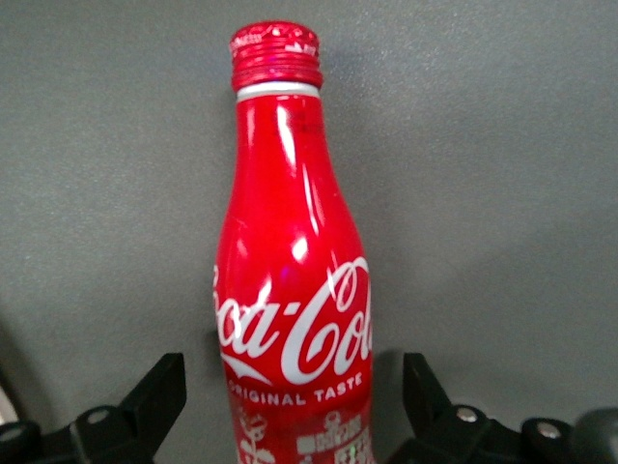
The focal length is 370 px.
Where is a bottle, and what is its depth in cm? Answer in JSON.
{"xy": [293, 295], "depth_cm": 10.2}
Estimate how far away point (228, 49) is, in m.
0.142
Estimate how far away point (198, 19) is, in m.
0.140
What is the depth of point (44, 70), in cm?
14.2
